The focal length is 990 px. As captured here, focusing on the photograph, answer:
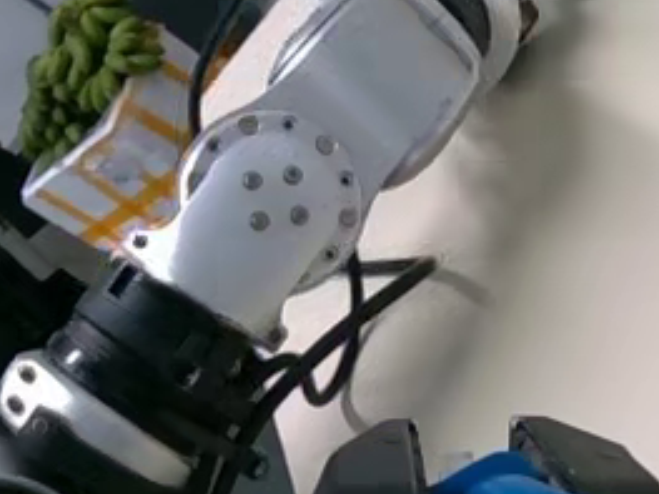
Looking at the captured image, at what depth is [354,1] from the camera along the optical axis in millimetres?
313

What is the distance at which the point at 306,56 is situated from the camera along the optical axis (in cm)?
30.9

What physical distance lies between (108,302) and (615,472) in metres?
0.232

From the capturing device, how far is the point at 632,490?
0.077m

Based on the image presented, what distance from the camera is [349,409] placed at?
33.7 cm

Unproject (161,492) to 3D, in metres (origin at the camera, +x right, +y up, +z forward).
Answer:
(-0.050, -0.073, 0.289)

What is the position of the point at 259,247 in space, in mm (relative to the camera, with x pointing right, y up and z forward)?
(-20, -1, 296)

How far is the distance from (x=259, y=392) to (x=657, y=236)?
130 millimetres

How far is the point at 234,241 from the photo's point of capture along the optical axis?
0.294 meters

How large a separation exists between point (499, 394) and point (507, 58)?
0.125m

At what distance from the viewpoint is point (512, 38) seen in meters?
0.343

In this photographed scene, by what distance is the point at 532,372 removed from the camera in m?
0.277

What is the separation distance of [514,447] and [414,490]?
0.019m

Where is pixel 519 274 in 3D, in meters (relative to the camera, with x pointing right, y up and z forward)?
(0.059, -0.009, 0.306)

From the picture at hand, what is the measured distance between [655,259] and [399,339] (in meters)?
0.099

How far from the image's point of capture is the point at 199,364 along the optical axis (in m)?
0.291

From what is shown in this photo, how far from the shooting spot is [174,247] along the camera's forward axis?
29.4 centimetres
